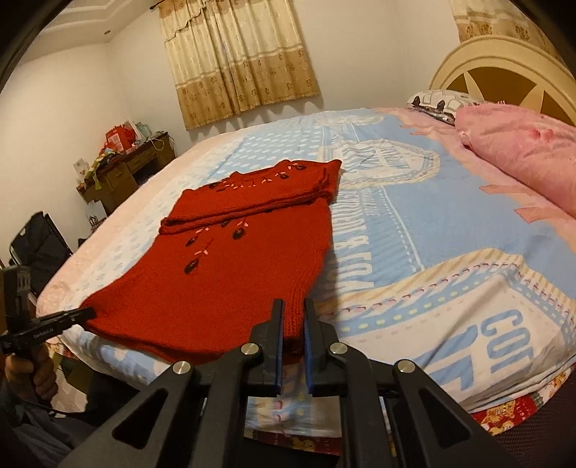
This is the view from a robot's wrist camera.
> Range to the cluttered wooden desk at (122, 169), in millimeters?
1546 millimeters
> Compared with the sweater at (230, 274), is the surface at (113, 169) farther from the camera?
Yes
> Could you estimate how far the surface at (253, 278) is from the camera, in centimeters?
23.7 centimeters
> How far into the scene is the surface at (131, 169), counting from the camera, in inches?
66.4 inches
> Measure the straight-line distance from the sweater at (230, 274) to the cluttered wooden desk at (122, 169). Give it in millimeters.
2120 millimeters
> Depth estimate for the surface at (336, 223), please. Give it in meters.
0.305 meters
